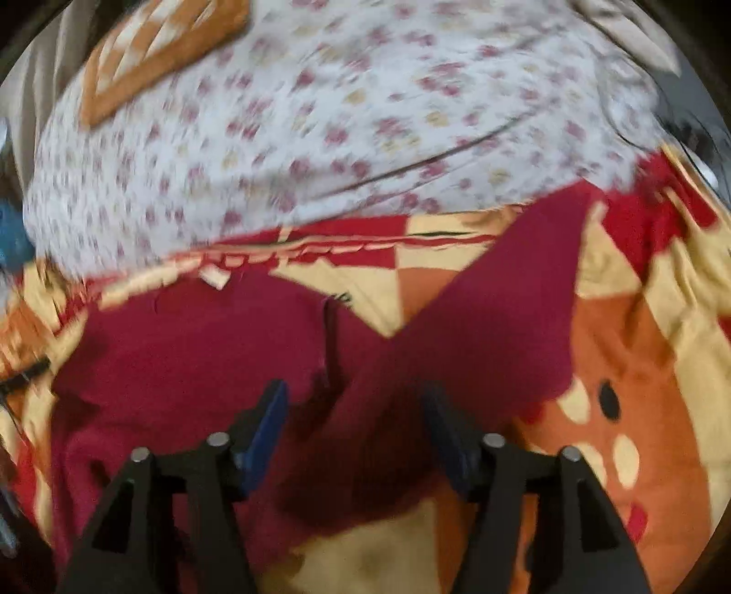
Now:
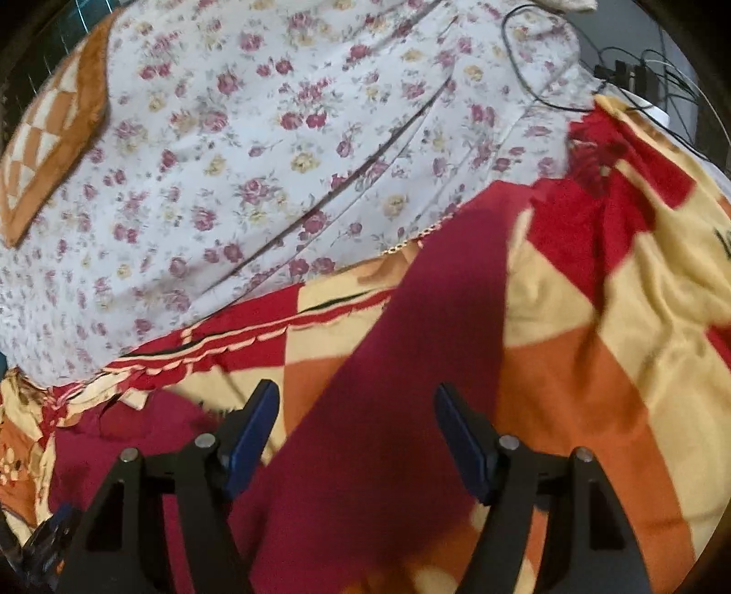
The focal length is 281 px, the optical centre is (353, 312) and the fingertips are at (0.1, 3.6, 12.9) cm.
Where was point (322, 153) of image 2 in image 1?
[452, 117]
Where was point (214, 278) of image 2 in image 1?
[330, 187]
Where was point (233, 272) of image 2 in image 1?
[351, 187]
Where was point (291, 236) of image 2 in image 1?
[412, 173]
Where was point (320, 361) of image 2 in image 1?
[430, 270]
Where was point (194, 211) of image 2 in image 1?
[327, 126]
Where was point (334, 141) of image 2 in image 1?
[463, 111]
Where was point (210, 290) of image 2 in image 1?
[321, 198]
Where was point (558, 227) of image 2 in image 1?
[621, 222]
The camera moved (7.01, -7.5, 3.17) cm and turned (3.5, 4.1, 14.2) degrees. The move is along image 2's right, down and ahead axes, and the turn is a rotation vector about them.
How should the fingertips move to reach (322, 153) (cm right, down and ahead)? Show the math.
Match in image 1: (452, 117)
Lens distortion: too large to triangulate
Estimated depth ≈ 24.4 cm
Right of the camera ≈ -3.1 cm
Down from the camera ≈ -15.6 cm
Offset = (right, down, depth) − fingertips = (-3.1, -15.6, 24.4) − (0.1, 3.6, 12.9) = (-3.2, -19.2, 11.5) cm
Between the fingers? no
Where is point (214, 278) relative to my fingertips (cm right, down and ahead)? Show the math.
Match in image 1: (330, 187)
Lens distortion: too large to triangulate
Estimated depth ≈ 27.5 cm
Right of the camera ≈ -15.1 cm
Down from the camera ≈ -3.7 cm
Offset = (right, down, depth) − fingertips = (-15.1, -3.7, 27.5) − (0.1, 3.6, 12.9) = (-15.2, -7.3, 14.6) cm
Between the fingers? no
